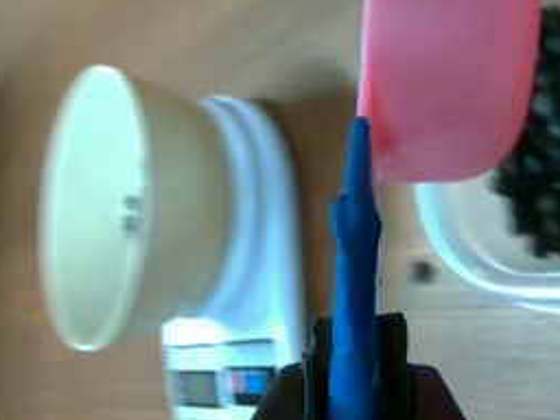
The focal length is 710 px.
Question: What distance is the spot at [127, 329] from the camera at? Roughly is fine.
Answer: Somewhere near 40 cm.

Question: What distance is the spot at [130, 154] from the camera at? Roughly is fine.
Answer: Somewhere near 51 cm.

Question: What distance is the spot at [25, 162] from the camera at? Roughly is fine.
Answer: Somewhere near 99 cm.

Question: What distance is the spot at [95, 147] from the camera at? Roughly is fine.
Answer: Somewhere near 50 cm.

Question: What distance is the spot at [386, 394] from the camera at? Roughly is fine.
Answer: Somewhere near 8 cm.

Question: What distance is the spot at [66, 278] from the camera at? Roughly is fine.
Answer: Somewhere near 49 cm.

